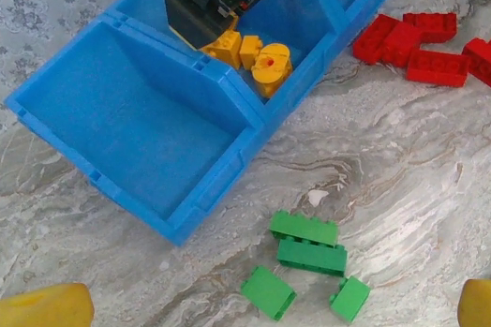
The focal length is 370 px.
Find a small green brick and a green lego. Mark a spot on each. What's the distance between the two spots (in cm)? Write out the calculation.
Small green brick: pixel (285, 225), depth ≈ 35.6 cm
Green lego: pixel (266, 290), depth ≈ 33.1 cm
Difference in the image plane ≈ 5.8 cm
Depth difference = 35.6 − 33.1 = 2.5 cm
Distance = √(difference in the image plane² + depth difference²) = √(5.8² + 2.5²) = 6.3 cm
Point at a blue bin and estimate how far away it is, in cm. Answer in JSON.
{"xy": [162, 124], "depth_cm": 48.1}
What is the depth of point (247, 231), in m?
0.39
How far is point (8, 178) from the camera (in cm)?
49.4
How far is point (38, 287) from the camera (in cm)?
41.1
